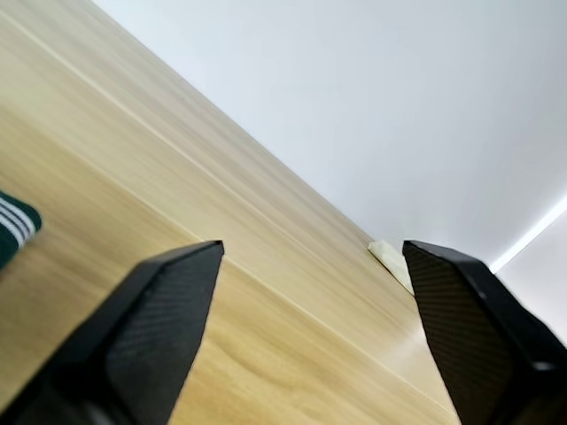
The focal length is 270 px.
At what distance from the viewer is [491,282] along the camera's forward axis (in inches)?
2.42

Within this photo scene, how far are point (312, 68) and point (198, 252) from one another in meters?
0.579

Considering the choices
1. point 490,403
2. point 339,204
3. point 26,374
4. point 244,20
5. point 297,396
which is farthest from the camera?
point 339,204

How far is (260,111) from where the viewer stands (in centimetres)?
57.9

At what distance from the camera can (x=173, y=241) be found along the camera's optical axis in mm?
173

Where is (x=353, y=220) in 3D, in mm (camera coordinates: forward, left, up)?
(707, -180, 17)

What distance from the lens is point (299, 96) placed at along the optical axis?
57.2cm

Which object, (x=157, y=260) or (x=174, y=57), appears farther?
(x=174, y=57)

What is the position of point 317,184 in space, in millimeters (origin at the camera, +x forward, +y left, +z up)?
(661, -79, 106)

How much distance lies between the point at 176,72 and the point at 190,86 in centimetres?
3.6

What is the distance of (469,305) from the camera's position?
0.202 ft

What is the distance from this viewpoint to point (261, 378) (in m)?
0.142

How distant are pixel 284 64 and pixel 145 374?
60.1cm

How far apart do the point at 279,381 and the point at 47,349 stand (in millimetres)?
106

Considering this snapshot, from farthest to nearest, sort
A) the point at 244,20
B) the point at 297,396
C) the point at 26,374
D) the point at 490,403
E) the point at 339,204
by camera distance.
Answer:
the point at 339,204
the point at 244,20
the point at 297,396
the point at 26,374
the point at 490,403

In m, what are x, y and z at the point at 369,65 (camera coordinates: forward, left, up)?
(0.560, -0.175, 0.338)

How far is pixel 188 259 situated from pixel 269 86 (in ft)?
1.862

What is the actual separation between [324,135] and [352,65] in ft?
0.482

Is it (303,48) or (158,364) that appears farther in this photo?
(303,48)

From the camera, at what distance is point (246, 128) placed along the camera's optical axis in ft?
1.967

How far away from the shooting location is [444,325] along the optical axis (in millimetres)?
72

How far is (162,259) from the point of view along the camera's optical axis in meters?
0.071
